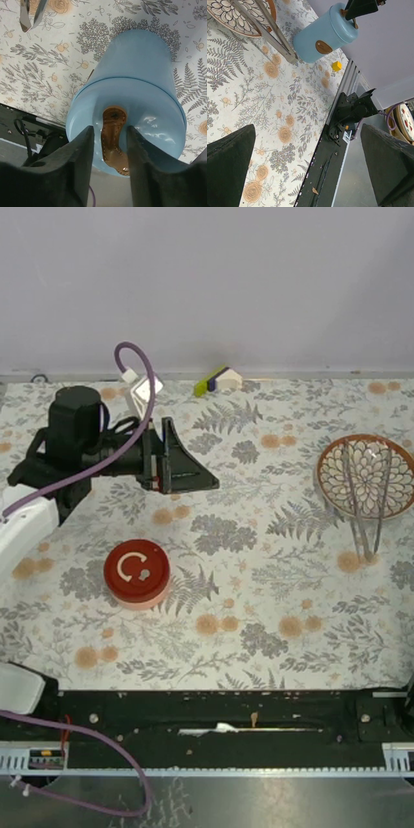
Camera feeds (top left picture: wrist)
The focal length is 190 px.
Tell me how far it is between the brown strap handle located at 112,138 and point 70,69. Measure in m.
0.217m.

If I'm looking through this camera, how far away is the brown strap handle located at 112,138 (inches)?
5.5in.

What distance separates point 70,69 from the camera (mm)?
330mm.

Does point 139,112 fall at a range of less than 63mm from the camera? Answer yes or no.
No.

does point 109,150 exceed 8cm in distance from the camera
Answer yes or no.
Yes.

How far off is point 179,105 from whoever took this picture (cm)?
15.0cm.

